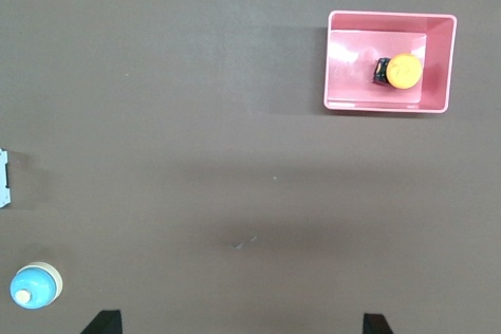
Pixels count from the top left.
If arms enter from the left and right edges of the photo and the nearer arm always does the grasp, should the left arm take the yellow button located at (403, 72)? No
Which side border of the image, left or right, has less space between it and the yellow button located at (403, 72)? Right
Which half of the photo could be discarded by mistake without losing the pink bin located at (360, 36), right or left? Left
